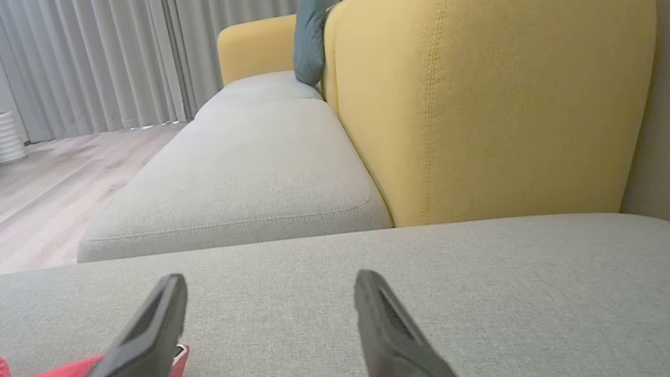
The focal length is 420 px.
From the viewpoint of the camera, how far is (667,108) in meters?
0.608

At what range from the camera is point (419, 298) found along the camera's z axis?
36.6 cm

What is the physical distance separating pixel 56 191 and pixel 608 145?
2430 millimetres

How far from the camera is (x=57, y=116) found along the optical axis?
11.891 feet

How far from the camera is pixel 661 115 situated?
614 millimetres

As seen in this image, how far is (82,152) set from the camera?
117.16 inches

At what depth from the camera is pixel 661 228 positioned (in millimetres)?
508

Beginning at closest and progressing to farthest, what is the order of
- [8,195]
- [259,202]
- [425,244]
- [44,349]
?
[44,349] → [425,244] → [259,202] → [8,195]

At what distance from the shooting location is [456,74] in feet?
1.914

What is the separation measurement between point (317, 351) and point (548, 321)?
0.582 feet

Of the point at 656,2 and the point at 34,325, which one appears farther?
the point at 656,2

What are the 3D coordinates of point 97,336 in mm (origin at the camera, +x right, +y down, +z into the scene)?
(-212, 131, 332)

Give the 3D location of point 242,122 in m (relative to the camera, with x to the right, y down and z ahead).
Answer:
(-0.286, -0.205, 1.313)

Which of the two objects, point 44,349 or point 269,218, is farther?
point 269,218

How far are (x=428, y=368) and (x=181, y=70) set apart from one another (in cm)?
396.4

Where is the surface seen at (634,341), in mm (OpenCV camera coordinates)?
(211, 109, 313)

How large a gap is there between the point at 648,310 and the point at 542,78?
329 mm

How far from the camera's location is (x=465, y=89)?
1.922ft

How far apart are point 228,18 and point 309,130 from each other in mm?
2876

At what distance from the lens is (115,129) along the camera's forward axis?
3.723m

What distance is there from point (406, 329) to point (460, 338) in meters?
0.254

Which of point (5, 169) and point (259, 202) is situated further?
point (5, 169)

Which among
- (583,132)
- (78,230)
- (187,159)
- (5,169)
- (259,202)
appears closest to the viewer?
(583,132)
